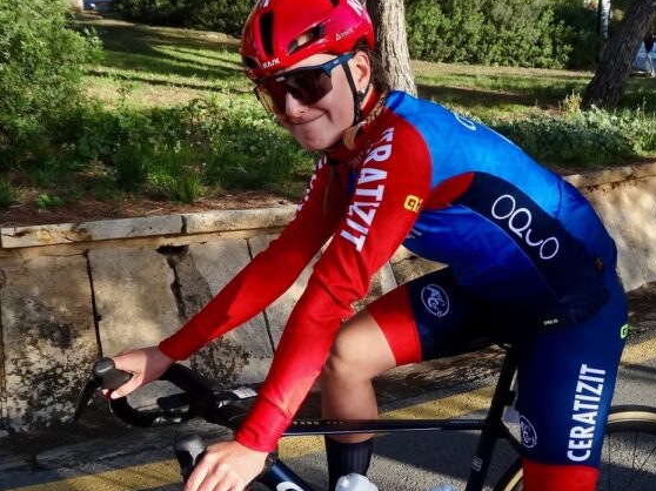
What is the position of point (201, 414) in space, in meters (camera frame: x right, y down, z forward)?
(-0.30, 0.41, 2.10)

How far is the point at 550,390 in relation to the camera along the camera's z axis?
7.61ft

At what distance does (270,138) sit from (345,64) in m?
5.59

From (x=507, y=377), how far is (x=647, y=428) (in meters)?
0.59

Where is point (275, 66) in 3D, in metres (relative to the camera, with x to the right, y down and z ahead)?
(-0.13, -0.44, 2.15)

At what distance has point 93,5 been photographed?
42.9 meters

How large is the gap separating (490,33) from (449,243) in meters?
26.4

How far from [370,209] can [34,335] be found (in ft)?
9.22

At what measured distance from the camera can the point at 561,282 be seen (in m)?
2.36

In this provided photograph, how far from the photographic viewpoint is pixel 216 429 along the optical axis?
13.4 feet

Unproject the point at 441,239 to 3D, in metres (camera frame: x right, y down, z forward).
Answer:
(0.30, -0.02, 2.33)

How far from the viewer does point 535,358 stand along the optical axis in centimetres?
237

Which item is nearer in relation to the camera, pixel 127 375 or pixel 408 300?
pixel 127 375

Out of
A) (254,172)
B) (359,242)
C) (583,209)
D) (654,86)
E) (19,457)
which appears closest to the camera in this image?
(359,242)

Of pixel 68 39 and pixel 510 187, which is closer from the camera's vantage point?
pixel 510 187

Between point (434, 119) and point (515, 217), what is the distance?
343 millimetres

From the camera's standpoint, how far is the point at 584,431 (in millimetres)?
2307

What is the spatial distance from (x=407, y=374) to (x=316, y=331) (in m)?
3.04

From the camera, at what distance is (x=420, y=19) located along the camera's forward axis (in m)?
26.3

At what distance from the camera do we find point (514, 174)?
2312 mm

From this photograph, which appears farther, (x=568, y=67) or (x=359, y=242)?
(x=568, y=67)

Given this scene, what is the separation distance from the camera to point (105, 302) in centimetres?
459

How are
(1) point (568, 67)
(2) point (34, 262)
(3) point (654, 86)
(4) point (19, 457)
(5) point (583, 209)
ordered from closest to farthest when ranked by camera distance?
(5) point (583, 209) < (4) point (19, 457) < (2) point (34, 262) < (3) point (654, 86) < (1) point (568, 67)
